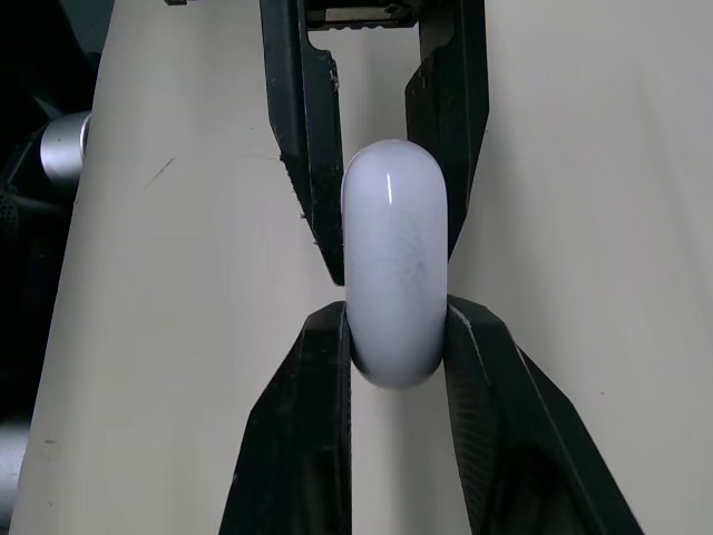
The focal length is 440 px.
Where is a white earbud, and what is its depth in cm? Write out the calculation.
Position in the image: (394, 206)
Edges: (391, 140), (402, 384)
Span in the image = √((402 - 391)² + (384 - 140)²) = 244 px
Actual span ≈ 4.6 cm
Distance from the camera = focal length × actual span / span in the image = 440 × 4.6 / 244 = 8.3 cm
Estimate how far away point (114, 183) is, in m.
0.216
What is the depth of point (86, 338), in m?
0.194
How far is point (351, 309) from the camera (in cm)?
8.4
